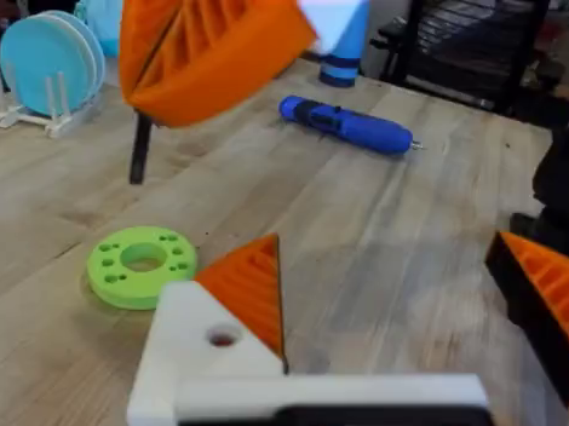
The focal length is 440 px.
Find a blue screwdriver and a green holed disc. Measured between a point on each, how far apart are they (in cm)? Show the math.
Blue screwdriver: at (379, 134), depth ≈ 64.6 cm
Green holed disc: at (143, 258), depth ≈ 40.4 cm
Offset across the image ≈ 31.3 cm
Depth offset = 64.6 - 40.4 = 24.2 cm
Distance = √(offset across the image² + depth offset²) = √(31.3² + 24.2²) = 39.6 cm
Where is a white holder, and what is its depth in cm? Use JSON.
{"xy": [13, 113], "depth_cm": 56.9}
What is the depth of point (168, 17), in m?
0.143
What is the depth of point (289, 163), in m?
0.596
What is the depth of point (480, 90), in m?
1.617
